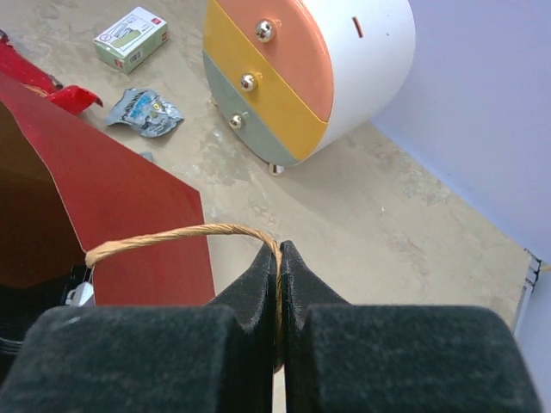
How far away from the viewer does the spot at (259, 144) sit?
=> Somewhere near 0.488 meters.
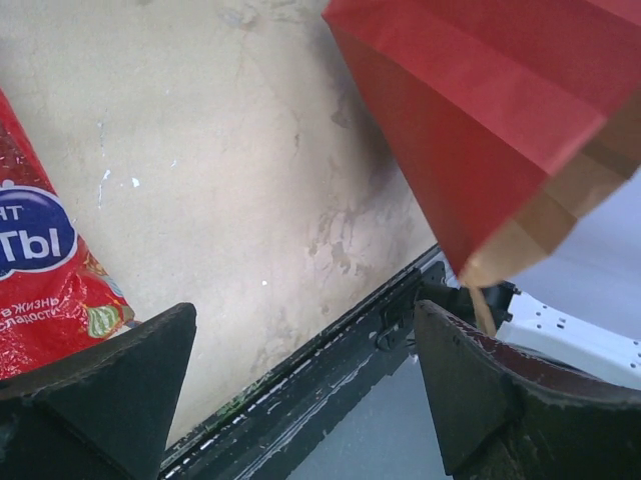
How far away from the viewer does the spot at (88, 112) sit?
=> Somewhere near 0.282 meters.
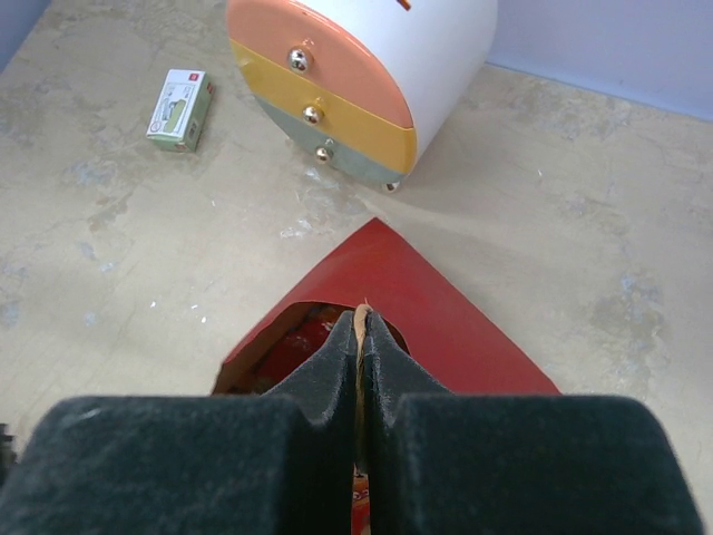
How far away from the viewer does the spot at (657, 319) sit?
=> Somewhere near 0.506 meters.
